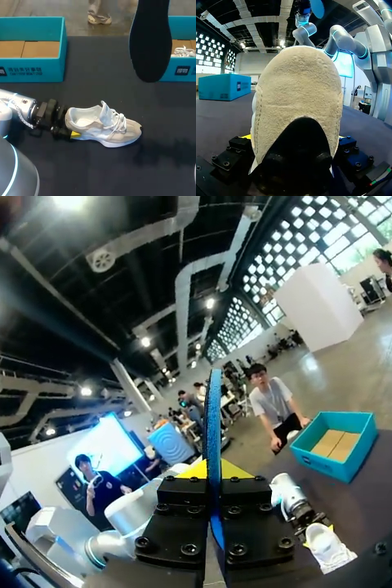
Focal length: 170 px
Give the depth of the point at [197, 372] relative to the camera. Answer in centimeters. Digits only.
726
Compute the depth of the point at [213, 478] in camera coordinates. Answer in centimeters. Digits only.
9
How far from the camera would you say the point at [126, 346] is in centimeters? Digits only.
618
